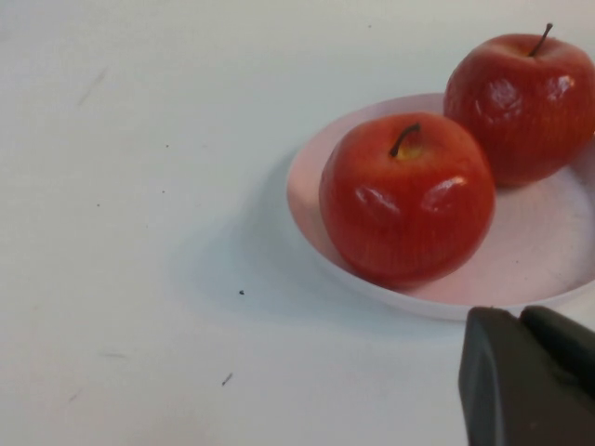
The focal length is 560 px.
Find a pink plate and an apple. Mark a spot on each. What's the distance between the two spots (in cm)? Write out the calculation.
Pink plate: at (534, 259), depth ≈ 28.5 cm
Apple: at (407, 190), depth ≈ 22.6 cm
Gap in the image plane ≈ 8.1 cm
Depth gap = 28.5 − 22.6 = 5.9 cm
Straight-line distance = √(gap in the image plane² + depth gap²) = √(8.1² + 5.9²) = 10.0 cm
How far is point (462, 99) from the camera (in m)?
0.30
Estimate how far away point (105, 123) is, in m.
0.44
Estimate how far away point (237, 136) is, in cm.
40.7
